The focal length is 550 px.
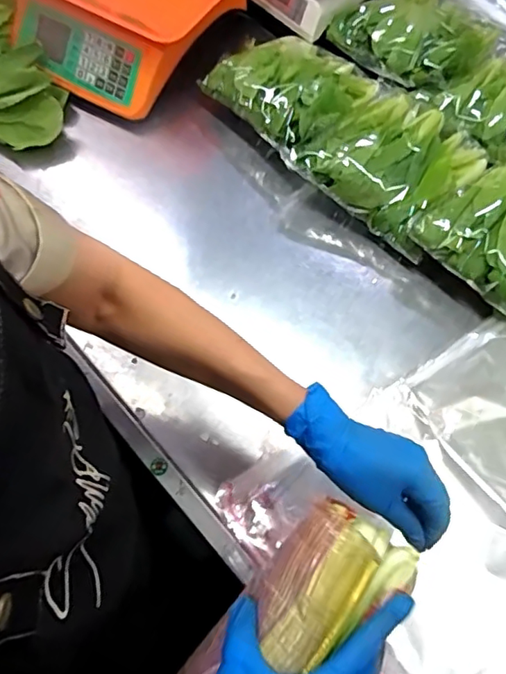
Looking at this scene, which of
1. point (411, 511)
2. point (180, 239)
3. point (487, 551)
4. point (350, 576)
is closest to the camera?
point (350, 576)

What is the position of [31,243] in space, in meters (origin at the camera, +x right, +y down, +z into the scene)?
(-0.141, -0.060, 0.356)

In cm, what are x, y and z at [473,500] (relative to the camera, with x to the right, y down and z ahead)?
(21.4, 15.8, 53.0)

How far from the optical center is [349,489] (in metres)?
0.429

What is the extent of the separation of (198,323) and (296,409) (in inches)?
4.08

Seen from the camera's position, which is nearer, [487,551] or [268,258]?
[487,551]

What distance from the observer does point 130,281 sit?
436 millimetres

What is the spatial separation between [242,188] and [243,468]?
14.91 inches

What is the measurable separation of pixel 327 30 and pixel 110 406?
63.4cm

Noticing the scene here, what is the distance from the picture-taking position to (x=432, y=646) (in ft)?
1.596

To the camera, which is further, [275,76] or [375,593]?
[275,76]

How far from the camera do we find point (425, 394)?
57.0cm

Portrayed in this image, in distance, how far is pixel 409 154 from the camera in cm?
65.2

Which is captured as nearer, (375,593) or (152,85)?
(375,593)

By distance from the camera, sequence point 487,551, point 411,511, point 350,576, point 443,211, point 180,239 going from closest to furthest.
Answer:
point 350,576 → point 411,511 → point 487,551 → point 443,211 → point 180,239

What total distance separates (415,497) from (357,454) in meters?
0.053

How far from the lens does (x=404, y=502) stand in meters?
0.433

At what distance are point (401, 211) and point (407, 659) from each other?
1.516 ft

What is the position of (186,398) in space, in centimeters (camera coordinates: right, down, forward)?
(-7.4, 6.8, 62.6)

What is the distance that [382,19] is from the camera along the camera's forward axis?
777 millimetres

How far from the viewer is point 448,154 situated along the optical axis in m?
0.676

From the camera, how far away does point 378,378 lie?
621 millimetres

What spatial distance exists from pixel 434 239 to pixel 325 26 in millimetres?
409
